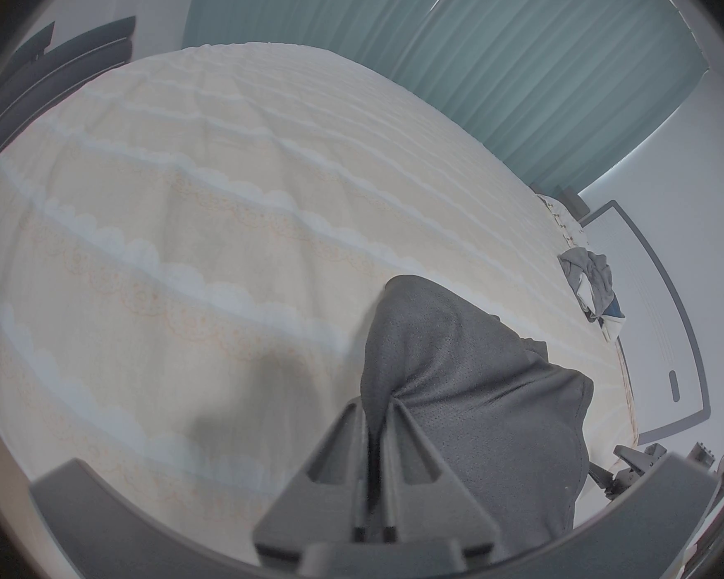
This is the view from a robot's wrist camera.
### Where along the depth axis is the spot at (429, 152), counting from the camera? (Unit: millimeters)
349 mm.

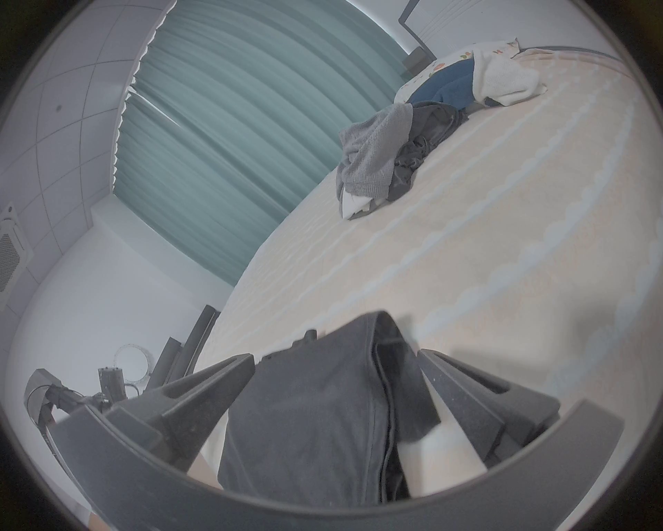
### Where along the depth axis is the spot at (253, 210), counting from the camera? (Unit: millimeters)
1717 mm.

